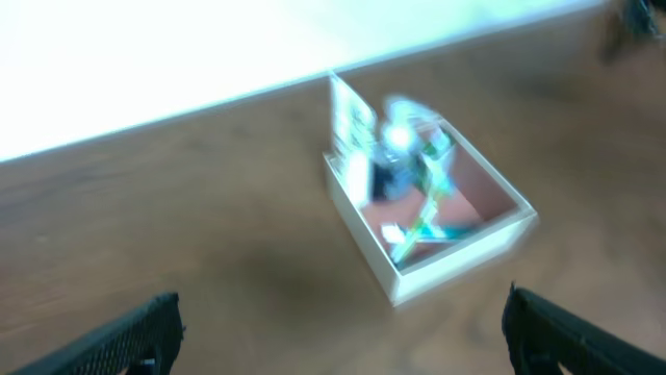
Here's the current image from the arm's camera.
Measured from the camera, the surface at 52,79 is 545 mm away.
Measured from the camera, the surface at 216,302 is 442 mm away.
Measured from the camera, the surface at 160,126 is 657 mm away.
